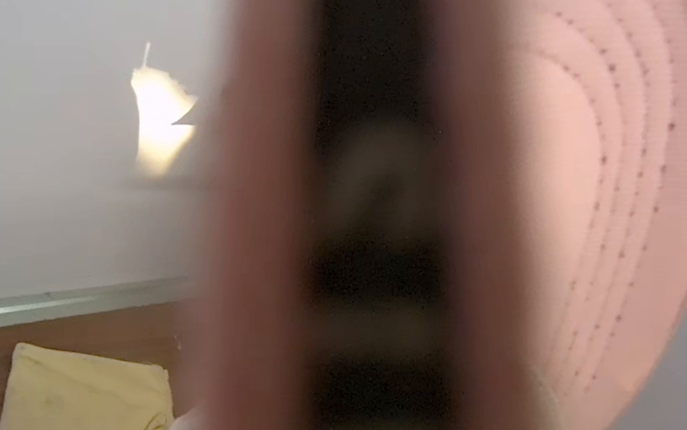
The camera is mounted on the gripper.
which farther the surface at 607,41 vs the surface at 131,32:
the surface at 131,32
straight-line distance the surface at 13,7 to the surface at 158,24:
0.109 m
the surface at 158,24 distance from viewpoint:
0.453 m
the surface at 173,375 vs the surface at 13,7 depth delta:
0.119 m
